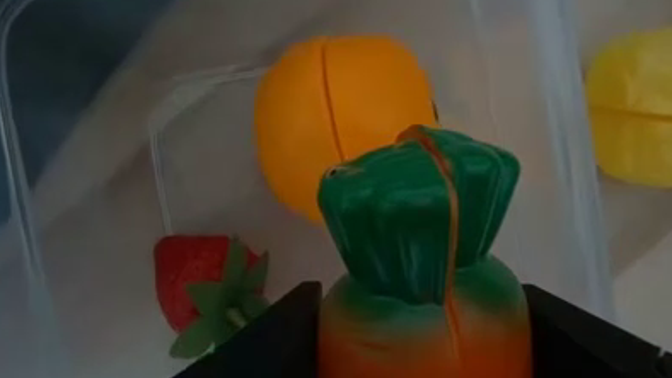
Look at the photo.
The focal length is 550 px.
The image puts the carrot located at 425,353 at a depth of 79 mm.
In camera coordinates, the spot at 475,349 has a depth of 80 mm.
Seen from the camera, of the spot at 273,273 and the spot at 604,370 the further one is the spot at 273,273.
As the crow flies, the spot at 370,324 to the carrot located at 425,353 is 9 mm.
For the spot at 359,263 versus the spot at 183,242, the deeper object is the spot at 183,242.
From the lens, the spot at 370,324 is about 83 mm away.
